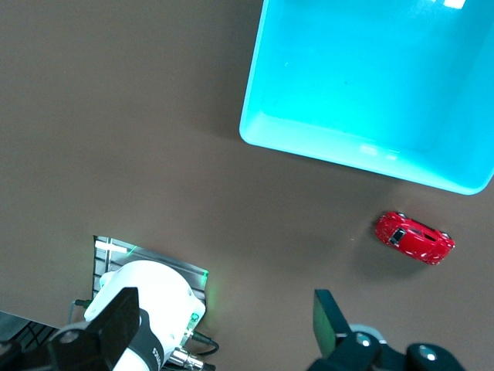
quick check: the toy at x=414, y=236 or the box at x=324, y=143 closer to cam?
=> The box.
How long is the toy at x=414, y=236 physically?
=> 10.1 cm.
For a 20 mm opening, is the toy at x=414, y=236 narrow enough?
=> No.
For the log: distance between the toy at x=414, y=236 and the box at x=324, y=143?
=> 18.3 cm.
